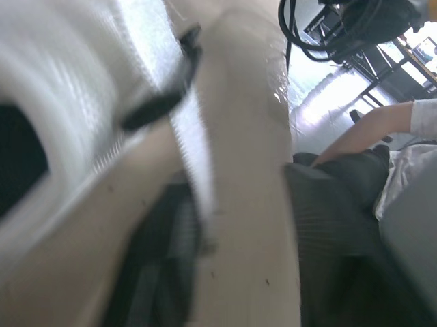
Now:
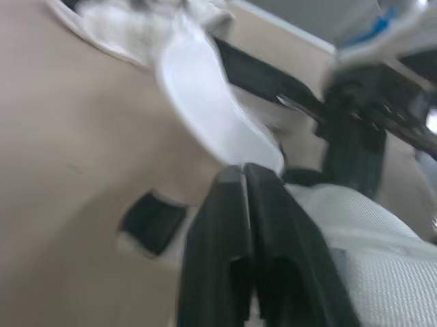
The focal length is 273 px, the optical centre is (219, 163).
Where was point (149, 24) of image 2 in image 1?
out of view
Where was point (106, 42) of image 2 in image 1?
out of view
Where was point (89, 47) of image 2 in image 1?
out of view
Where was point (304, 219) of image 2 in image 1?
on the gripper
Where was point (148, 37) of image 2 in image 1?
out of view
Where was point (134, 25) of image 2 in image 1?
out of view
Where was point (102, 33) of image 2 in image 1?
out of view
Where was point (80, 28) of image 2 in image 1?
out of view
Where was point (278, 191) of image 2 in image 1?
on the gripper
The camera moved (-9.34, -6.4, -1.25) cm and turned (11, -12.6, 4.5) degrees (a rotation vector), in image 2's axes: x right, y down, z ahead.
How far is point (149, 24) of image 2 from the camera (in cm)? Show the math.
Same point in image 1: out of view, so can't triangulate
Depth by eye ≈ 22.9 cm
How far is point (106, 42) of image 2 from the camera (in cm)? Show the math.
Same point in image 1: out of view, so can't triangulate
Depth by eye ≈ 23.4 cm
